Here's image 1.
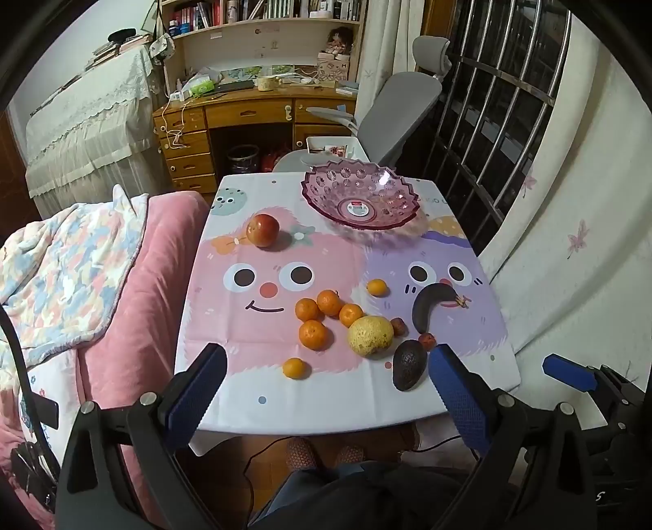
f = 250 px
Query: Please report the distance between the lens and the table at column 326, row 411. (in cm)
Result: 35.2 centimetres
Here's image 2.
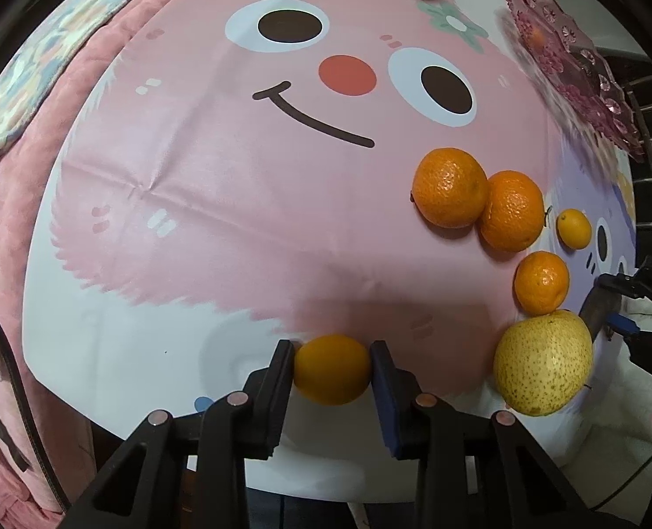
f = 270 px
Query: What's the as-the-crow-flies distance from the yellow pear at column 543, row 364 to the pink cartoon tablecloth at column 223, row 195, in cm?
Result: 18.0 centimetres
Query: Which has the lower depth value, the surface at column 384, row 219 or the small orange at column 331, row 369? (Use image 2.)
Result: The small orange at column 331, row 369
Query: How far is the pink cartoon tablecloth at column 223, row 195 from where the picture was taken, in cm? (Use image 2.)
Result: 12.1 centimetres
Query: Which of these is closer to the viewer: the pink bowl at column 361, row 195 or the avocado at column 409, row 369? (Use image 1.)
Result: The avocado
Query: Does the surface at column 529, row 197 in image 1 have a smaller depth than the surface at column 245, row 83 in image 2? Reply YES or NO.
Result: NO
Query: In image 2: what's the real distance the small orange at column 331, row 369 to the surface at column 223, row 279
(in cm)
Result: 6.4 centimetres
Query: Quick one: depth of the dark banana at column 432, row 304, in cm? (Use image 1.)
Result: 47.5 centimetres
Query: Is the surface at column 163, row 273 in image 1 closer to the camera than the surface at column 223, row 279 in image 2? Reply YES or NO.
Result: NO
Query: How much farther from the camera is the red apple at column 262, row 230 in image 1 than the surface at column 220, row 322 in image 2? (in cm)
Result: 38.0 centimetres
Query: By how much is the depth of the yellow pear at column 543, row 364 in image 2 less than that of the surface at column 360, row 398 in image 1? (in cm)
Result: 27.0 centimetres
